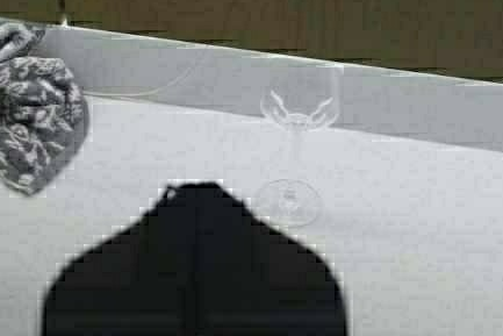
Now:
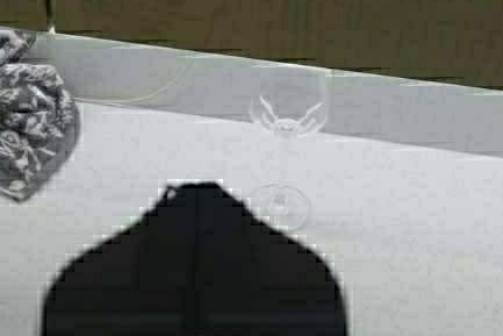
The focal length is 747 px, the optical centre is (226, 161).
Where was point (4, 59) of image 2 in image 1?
[13, 53]
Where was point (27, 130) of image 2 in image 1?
[36, 124]
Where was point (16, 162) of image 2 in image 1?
[25, 155]
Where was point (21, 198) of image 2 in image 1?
[30, 192]
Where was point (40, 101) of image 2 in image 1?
[49, 95]
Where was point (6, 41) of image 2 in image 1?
[15, 34]
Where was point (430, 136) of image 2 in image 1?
[442, 132]
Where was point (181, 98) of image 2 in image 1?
[191, 92]
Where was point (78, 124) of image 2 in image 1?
[87, 118]
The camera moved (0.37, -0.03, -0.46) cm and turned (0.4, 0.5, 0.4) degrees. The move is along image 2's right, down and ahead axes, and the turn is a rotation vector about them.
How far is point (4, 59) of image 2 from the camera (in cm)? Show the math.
Same point in image 1: (13, 53)
Lens distortion: small
Corrected for the turn = (13, 53) rotated by (-0.4, -0.5, -0.4) degrees = (5, 60)
Disparity in x = 5 - 4 = 1 px, too small to triangulate
Estimated depth: about 82.1 cm
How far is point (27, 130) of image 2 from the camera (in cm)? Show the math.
Same point in image 1: (36, 124)
Lens distortion: small
Corrected for the turn = (36, 124) rotated by (-0.4, -0.5, -0.4) degrees = (29, 131)
Disparity in x = 29 - 27 = 2 px, too small to triangulate
Estimated depth: about 82.4 cm
